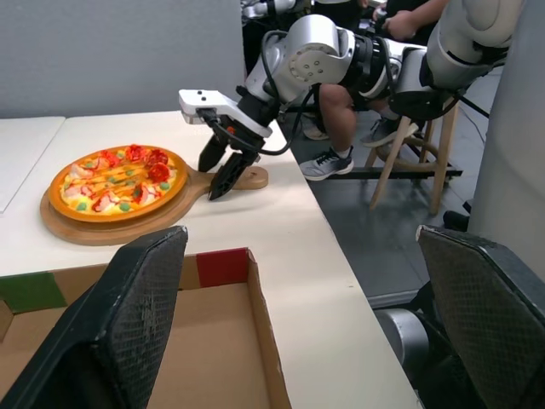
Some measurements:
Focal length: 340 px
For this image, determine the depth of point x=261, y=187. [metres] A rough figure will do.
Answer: 0.47
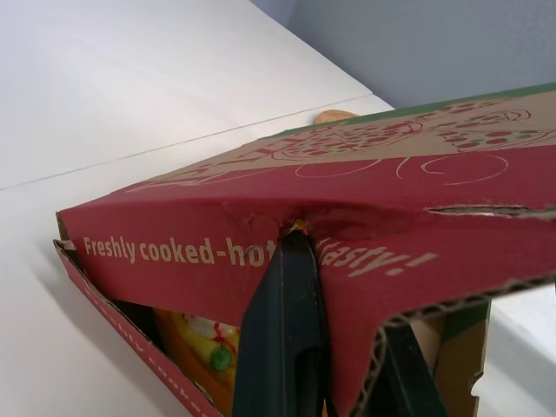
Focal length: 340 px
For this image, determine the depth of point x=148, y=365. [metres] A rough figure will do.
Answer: 0.18
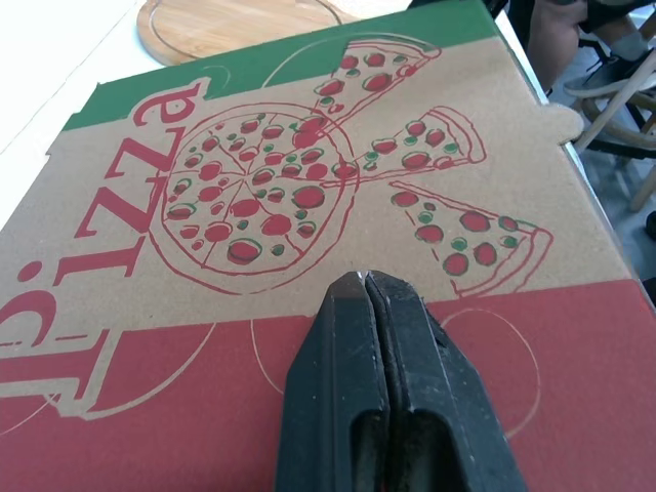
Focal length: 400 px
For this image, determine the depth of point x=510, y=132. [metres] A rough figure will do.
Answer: 0.13
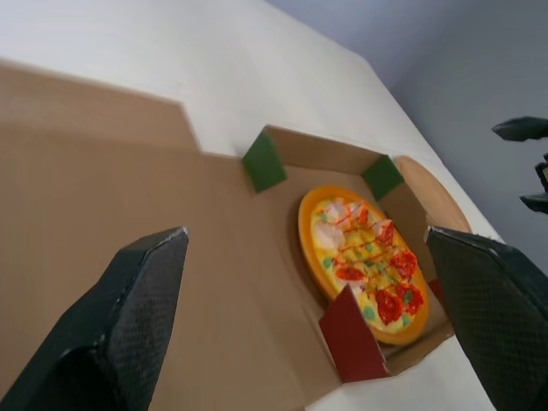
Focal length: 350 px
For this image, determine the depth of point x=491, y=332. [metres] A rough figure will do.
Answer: 0.07
